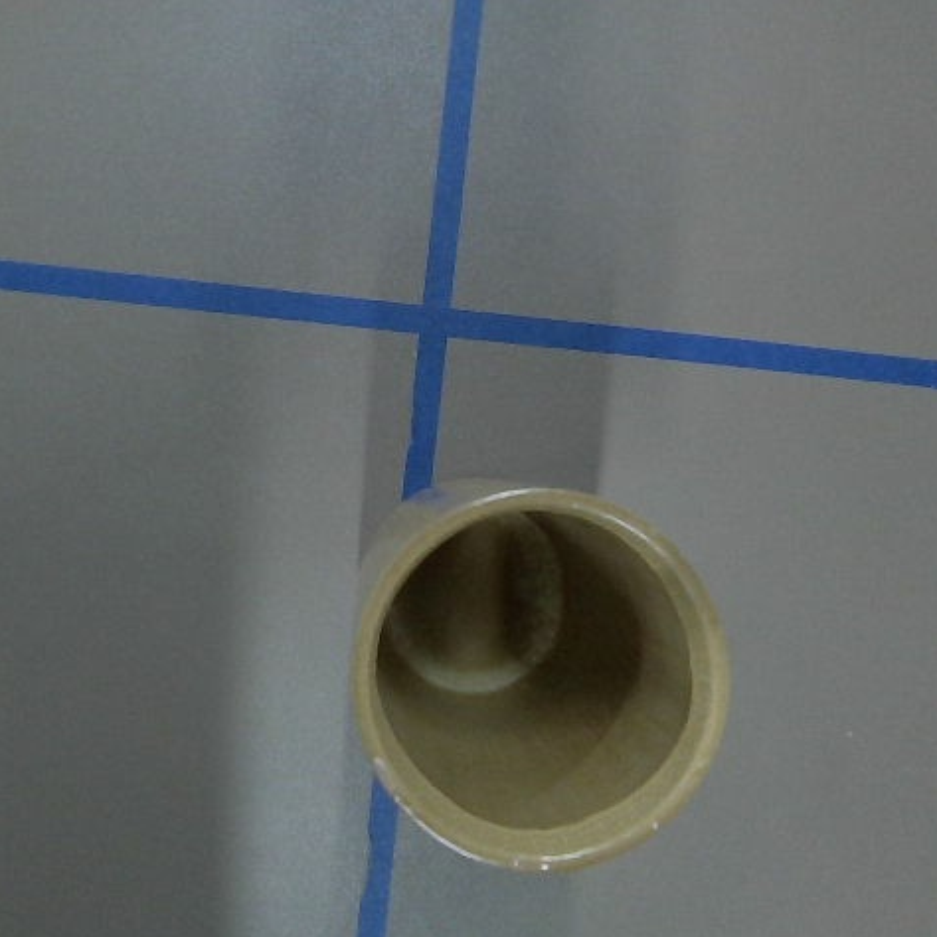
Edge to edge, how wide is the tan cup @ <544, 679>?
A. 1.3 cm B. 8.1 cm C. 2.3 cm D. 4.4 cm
B
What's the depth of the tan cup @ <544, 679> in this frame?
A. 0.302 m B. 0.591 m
A
